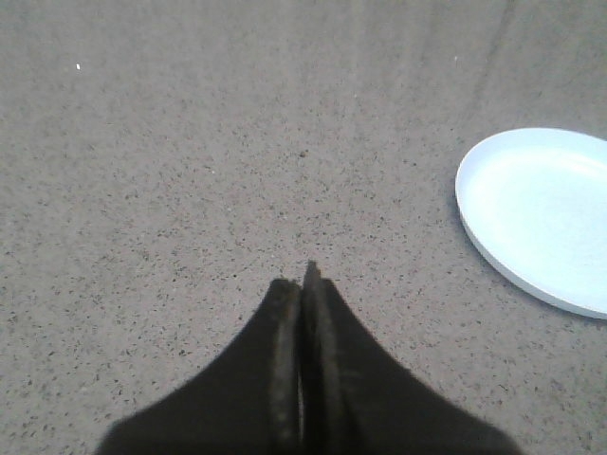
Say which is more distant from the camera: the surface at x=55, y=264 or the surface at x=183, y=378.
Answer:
the surface at x=55, y=264
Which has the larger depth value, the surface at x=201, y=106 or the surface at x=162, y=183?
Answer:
the surface at x=201, y=106
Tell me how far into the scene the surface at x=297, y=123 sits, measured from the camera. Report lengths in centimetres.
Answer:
44.2 cm
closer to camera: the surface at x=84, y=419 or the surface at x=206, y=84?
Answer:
the surface at x=84, y=419
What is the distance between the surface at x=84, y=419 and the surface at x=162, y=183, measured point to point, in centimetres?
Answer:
18.5 cm
